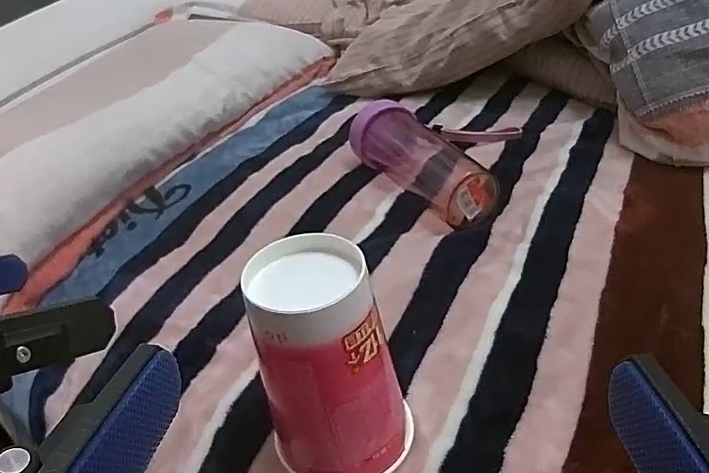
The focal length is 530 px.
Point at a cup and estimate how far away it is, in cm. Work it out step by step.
Pixel: (339, 410)
Edge pixels: (260, 376), (387, 348)
Span in the image = √((387 - 260)² + (376 - 348)²) = 130 px
Actual span ≈ 6.0 cm
Depth = focal length × actual span / span in the image = 530 × 6.0 / 130 = 24.5 cm
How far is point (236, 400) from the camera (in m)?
0.314
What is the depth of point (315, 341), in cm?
21.2
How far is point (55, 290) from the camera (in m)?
0.427
